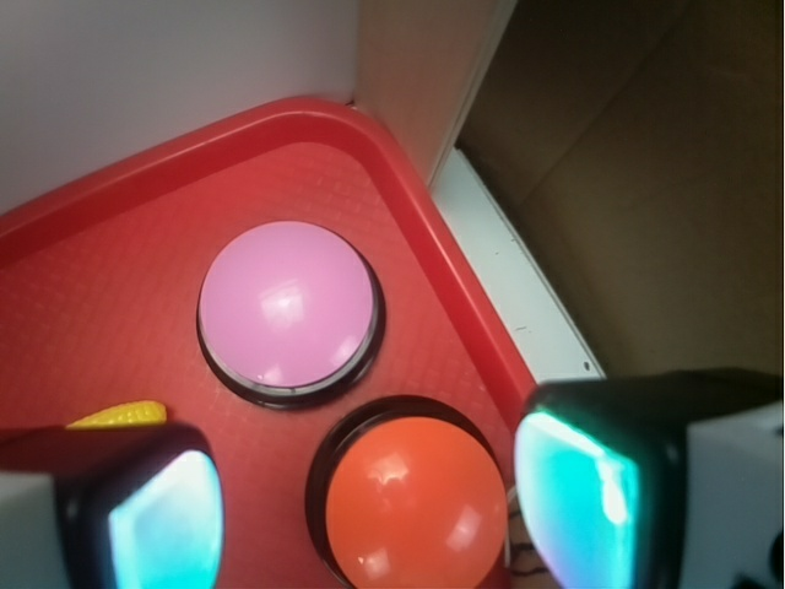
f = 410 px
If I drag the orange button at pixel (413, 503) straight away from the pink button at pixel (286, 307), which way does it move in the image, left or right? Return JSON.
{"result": "right"}

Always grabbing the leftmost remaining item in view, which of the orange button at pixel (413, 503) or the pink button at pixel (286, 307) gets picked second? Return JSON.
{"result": "the orange button"}

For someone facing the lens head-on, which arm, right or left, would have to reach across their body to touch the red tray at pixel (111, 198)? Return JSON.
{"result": "left"}

